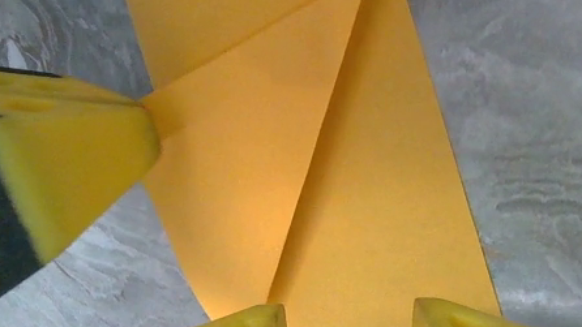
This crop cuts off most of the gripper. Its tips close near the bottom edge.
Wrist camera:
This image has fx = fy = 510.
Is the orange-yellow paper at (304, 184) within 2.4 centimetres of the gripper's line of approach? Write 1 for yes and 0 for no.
1

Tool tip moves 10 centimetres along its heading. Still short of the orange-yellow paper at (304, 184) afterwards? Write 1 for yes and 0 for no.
0

